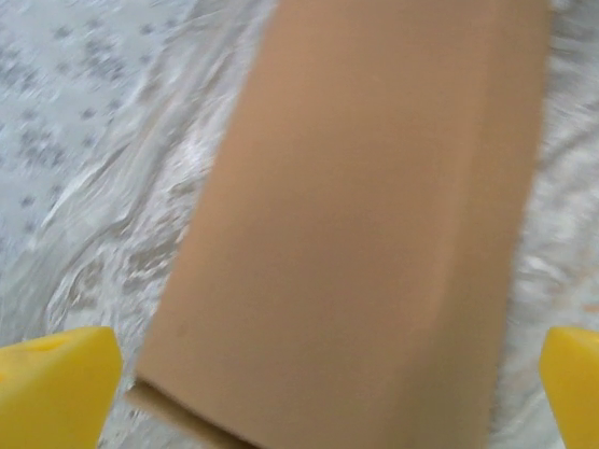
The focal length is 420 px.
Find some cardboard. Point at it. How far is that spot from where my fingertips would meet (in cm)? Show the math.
Where the fingertips would meet: pixel (327, 351), depth ≈ 9.3 cm
Cardboard: pixel (330, 316), depth ≈ 18.4 cm
Ahead = object depth − fingertip depth = 18.4 − 9.3 = 9.1 cm
Right of the fingertips ≈ 0.2 cm
Down from the fingertips ≈ 1.9 cm
Distance = √(ahead² + right² + down²) = √(9.1² + 0.2² + 1.9²) = 9.3 cm
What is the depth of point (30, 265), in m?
0.433
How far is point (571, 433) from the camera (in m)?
0.083
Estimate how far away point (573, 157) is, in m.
0.214
